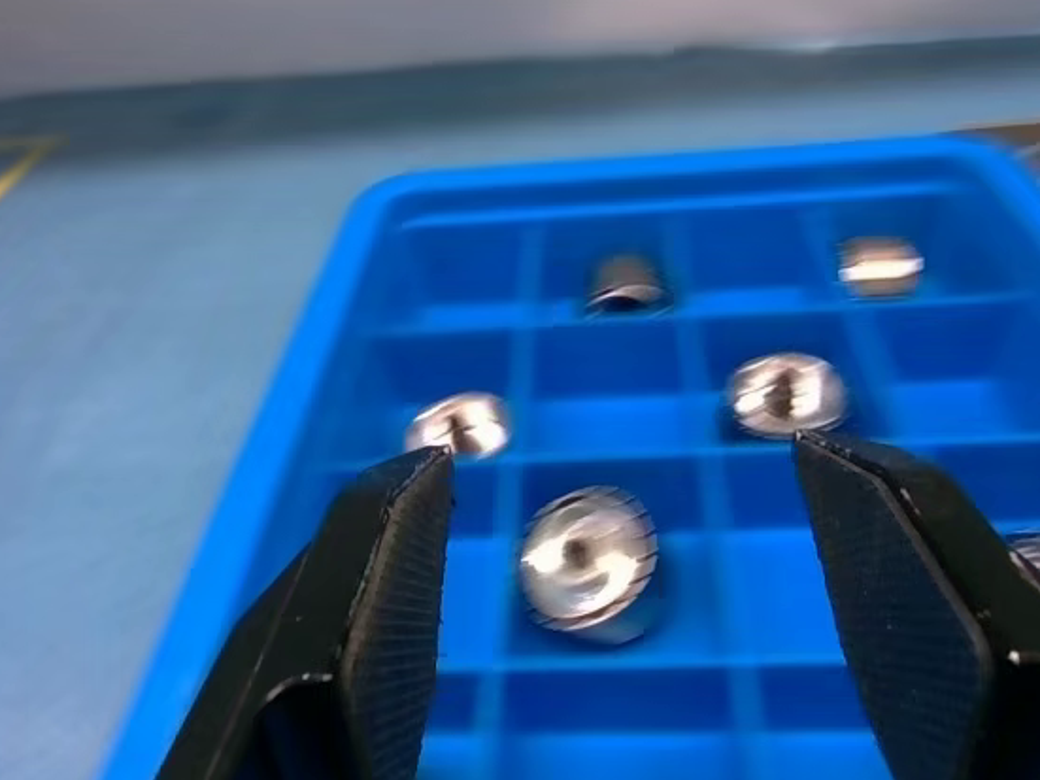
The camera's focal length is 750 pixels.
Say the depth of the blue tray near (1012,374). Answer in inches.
That's 9.2 in.
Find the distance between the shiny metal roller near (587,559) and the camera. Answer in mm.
Depth: 190 mm.
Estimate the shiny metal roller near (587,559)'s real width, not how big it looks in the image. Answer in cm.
I'd put it at 3.5 cm.
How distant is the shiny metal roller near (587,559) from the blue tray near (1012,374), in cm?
approx 15.1 cm
